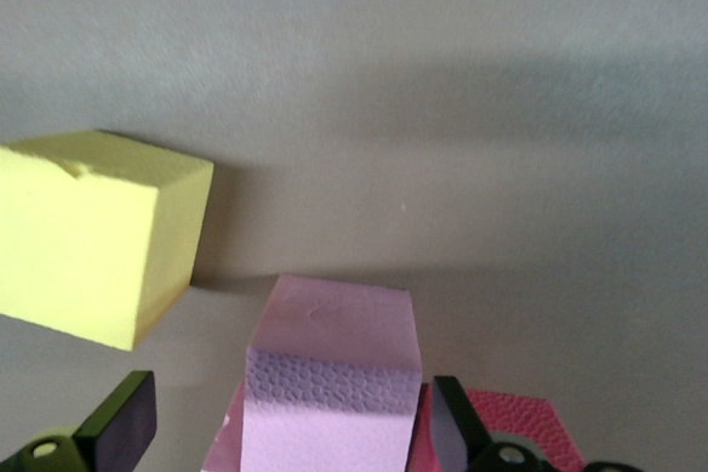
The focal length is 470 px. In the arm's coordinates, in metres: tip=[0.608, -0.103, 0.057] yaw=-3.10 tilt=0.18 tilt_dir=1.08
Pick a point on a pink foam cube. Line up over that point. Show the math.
Pink foam cube: at (332, 405)
Where the gripper would land: (294, 400)
Offset right in the image ~ 0.013 m
Offset up in the image ~ -0.002 m
Image right, in the arm's axes = (cos(yaw), sin(yaw)) = (cos(-3.10), sin(-3.10)) = (-0.999, -0.042)
Image up, in the arm's axes = (-sin(yaw), cos(yaw)) = (0.042, -0.999)
Move = offset right * image right + offset up * image up = 0.013 * (-0.999, -0.042) + (-0.002) * (0.042, -0.999) = (-0.013, 0.001) m
Goal = tip + move = (0.608, -0.103) + (-0.013, 0.001) = (0.595, -0.102) m
Distance to move = sqrt((-0.013)**2 + 0.001**2) = 0.013 m
Lined up before moving (within 0.02 m)? 0.013 < 0.02, so yes
